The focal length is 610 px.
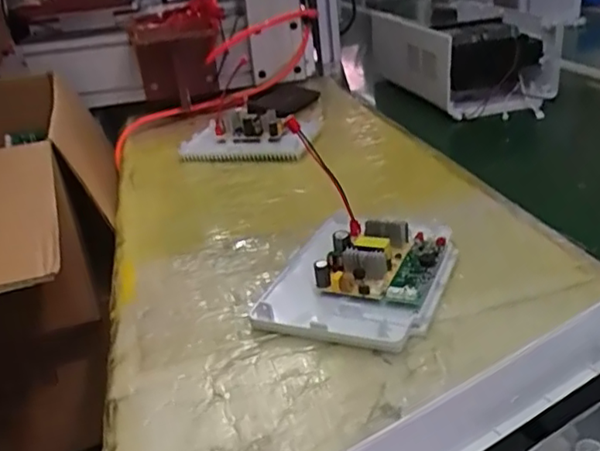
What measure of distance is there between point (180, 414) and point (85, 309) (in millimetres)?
409

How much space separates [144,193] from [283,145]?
0.211 m

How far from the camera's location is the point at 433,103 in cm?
106.1

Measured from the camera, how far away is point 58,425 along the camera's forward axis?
2.884 ft

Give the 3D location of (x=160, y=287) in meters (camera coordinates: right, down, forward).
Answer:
(-0.134, 0.060, 0.590)

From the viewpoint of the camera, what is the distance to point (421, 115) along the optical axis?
1.124 metres

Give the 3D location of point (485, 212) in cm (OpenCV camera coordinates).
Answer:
(19.6, -1.4, 65.0)

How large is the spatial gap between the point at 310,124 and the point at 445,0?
1433mm

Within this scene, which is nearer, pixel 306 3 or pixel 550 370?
pixel 550 370

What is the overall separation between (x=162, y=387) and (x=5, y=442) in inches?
20.91

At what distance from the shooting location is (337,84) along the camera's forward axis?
1.225 metres

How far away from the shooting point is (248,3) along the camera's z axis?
1.201 meters

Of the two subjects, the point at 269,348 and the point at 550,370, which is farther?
the point at 269,348

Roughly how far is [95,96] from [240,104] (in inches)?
10.65

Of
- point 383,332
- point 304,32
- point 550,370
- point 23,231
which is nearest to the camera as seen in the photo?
point 550,370

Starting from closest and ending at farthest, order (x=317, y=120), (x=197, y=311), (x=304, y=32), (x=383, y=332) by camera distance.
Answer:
(x=383, y=332) < (x=197, y=311) < (x=317, y=120) < (x=304, y=32)

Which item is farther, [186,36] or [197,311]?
[186,36]

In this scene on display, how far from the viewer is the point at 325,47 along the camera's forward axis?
122.6 centimetres

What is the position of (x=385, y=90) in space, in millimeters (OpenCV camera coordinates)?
(181, -287, 1305)

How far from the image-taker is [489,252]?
0.584 meters

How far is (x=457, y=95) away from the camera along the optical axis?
3.728ft

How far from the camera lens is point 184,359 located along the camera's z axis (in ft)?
1.567

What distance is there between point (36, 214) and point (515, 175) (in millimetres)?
914
